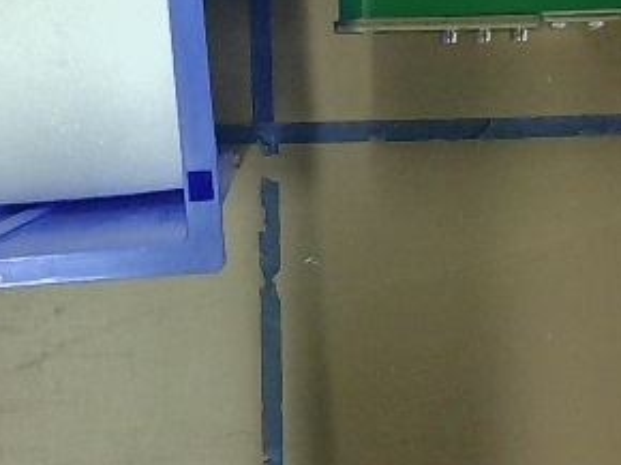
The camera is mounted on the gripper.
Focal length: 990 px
### Nearer to camera: pixel (174, 22), or pixel (268, 97)?
Pixel (174, 22).

### Please determine how far apart pixel (347, 399) and pixel (354, 159) are.
4.5 in.

### How far away does pixel (347, 399) sit from the point where this was shot?
19.0 in.

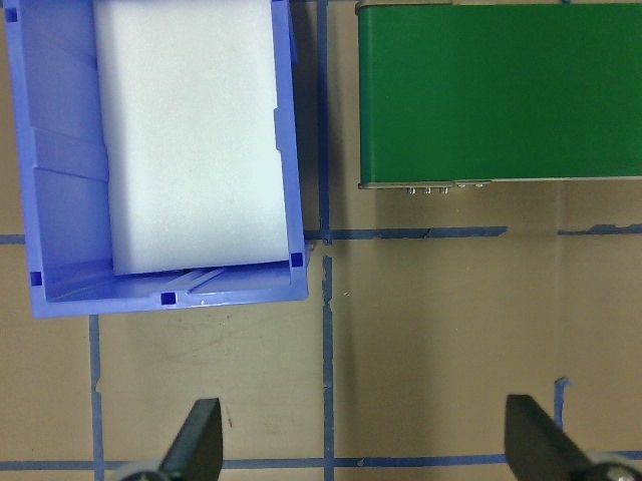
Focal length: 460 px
### Nearer to camera: pixel (64, 78), or pixel (14, 334)?
Pixel (64, 78).

### Please determine how far apart pixel (520, 206) and pixel (14, 334) are.
21.1 in.

### How far away does pixel (520, 206) sit from the point where this was shot?
18.5 in.

